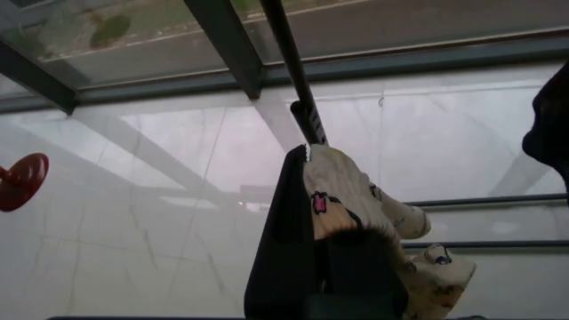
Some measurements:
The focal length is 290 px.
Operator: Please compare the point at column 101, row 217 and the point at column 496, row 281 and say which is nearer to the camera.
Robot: The point at column 496, row 281.
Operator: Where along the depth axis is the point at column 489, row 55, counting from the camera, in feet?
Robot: ~3.7 feet.
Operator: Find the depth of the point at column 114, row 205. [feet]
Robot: ~4.7 feet.
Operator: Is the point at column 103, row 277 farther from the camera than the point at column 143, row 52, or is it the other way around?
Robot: The point at column 143, row 52.
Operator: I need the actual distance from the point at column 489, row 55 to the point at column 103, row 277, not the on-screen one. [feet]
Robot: ~6.1 feet.
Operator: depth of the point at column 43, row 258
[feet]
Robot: ~4.7 feet.
